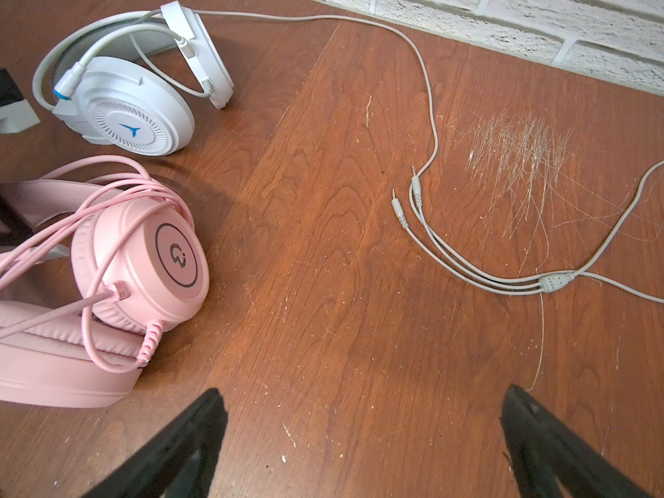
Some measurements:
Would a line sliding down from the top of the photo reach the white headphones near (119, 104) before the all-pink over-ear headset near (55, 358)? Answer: yes
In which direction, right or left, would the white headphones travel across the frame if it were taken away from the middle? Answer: left
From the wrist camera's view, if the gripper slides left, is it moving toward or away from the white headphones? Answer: toward
